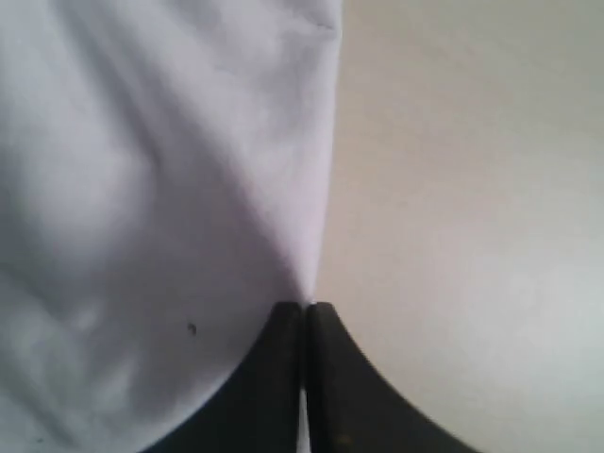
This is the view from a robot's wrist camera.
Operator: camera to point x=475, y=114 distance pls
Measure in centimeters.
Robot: 17.8 centimeters
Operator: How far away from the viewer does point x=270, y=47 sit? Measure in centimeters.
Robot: 14.3 centimeters
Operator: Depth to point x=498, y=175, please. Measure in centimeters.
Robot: 18.4 centimeters
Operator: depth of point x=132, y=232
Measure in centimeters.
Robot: 13.9 centimeters
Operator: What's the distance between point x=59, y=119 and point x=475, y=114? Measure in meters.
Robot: 0.142 meters
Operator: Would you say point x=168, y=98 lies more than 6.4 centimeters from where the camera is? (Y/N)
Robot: Y
